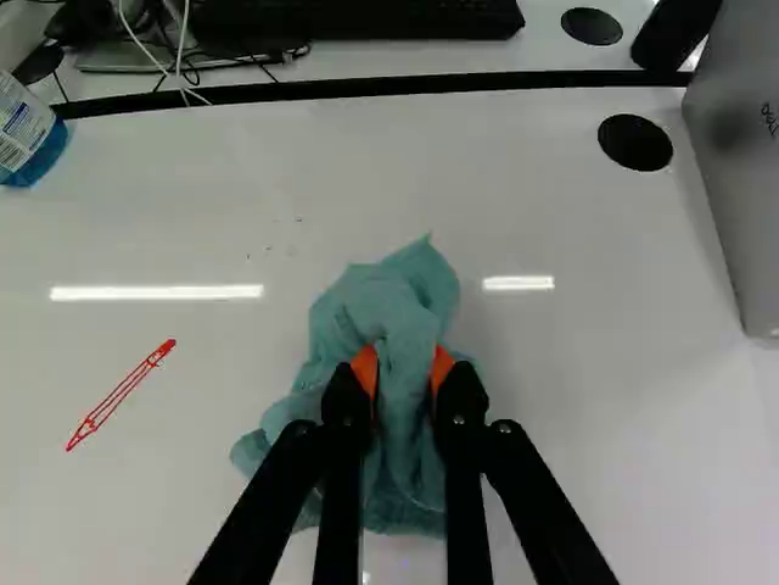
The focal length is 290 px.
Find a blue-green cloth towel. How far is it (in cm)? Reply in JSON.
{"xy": [396, 304], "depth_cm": 17.0}
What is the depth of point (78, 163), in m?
0.330
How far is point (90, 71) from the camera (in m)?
0.380
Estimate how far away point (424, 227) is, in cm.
30.5
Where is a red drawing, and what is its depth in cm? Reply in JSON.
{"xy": [93, 421], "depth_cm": 24.0}
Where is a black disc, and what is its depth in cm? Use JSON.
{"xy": [634, 140], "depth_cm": 34.1}
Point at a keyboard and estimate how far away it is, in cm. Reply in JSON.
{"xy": [217, 21], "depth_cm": 36.0}
